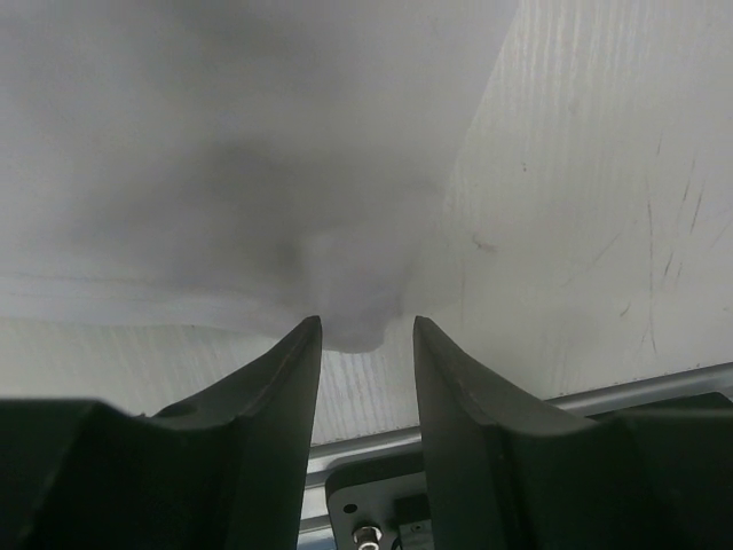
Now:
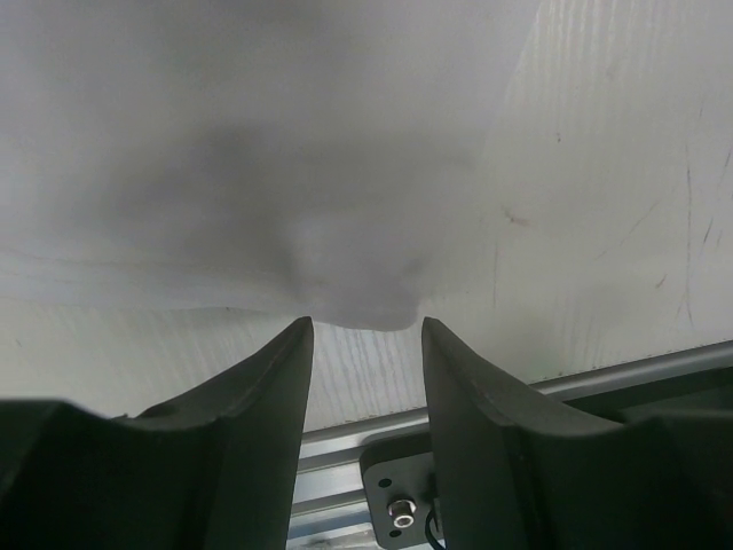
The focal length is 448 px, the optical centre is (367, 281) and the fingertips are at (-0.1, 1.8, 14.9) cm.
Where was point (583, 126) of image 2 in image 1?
[547, 157]
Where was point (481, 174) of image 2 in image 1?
[450, 199]
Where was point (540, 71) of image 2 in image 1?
[505, 103]
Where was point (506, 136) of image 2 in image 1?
[474, 163]
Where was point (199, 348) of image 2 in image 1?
[164, 369]
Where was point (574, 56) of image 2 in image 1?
[538, 91]
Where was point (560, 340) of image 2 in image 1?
[528, 366]
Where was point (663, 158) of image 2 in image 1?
[625, 191]
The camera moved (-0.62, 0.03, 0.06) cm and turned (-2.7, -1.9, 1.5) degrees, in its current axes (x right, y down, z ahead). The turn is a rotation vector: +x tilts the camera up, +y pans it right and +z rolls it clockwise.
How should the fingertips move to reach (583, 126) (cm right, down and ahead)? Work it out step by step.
Match in image 1: (547, 157)
Lens distortion: small, but the shift is too small to rely on once the turn is undone
Depth ~ 14.6 cm
Right of the camera = (x - centre x) * depth / focal length = (583 - 367) * 14.6 / 448 = 7.0 cm
Down from the camera = (y - centre y) * depth / focal length = (126 - 281) * 14.6 / 448 = -5.1 cm
From the fingertips = (right, down, depth) - fingertips = (7.0, -5.1, 14.6) - (-0.1, 1.8, 14.9) = (7.1, -6.9, -0.3) cm
Would the fingertips close on that exact spot? no
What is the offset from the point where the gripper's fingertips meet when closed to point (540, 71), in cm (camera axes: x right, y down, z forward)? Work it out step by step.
Match in image 1: (505, 103)
Lens distortion: small
Without the rotation = (505, 103) rotated by (2.7, 1.9, -1.5) degrees = (519, 72)
Shift in x = 519 - 540 = -21 px
Pixels from centre = 519 - 367 = 152 px
Depth = (focal length * move right - pixels from centre * move ahead) / shift = (448 * (-0.62) - 152 * 0.06) / (-21) = (-277.76 - 9.12) / (-21) = -286.88 / (-21) = 13.7 cm
Right of the camera = (x - centre x) * depth / focal length = (540 - 367) * 13.7 / 448 = 5.3 cm
Down from the camera = (y - centre y) * depth / focal length = (71 - 281) * 13.7 / 448 = -6.4 cm
From the fingertips = (right, down, depth) - fingertips = (5.3, -6.4, 13.7) - (-0.1, 1.8, 14.9) = (5.4, -8.2, -1.2) cm
Would the fingertips close on that exact spot? no
